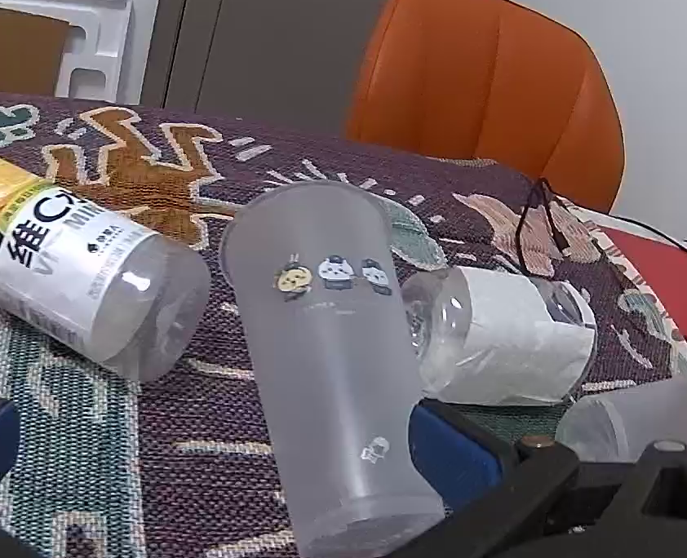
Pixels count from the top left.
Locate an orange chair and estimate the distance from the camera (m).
(484, 81), 0.824m
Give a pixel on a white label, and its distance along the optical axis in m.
(507, 334), 0.284m
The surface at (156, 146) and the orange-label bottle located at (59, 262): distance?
Roughly 0.224m.
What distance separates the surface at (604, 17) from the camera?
Roughly 1.181m.
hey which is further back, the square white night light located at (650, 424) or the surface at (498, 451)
Can't see any square white night light.
